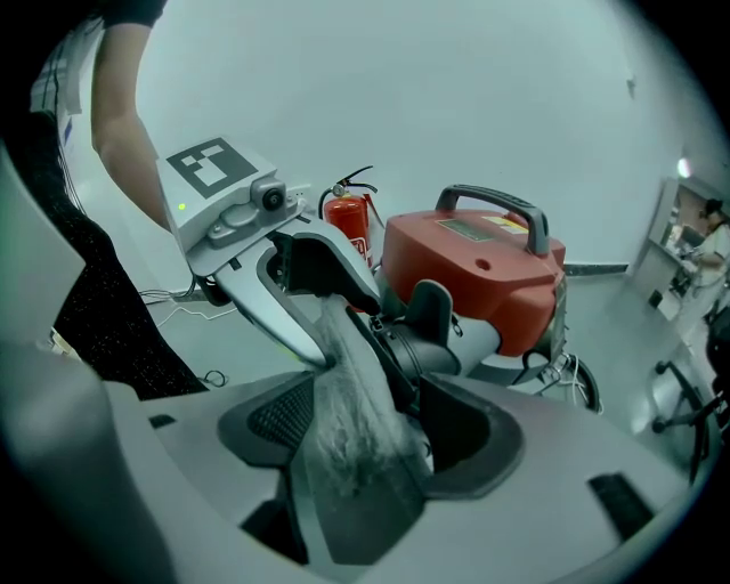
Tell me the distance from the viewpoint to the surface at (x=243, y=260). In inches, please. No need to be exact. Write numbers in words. Four inches
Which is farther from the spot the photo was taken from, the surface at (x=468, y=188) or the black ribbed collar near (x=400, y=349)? The surface at (x=468, y=188)
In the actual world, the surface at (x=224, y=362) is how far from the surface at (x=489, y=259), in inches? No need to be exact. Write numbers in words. Thirty-one inches
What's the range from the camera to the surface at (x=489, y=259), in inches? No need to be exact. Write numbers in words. Four inches
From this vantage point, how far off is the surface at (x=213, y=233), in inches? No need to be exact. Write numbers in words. Four inches
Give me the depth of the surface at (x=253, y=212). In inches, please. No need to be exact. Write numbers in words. Four inches
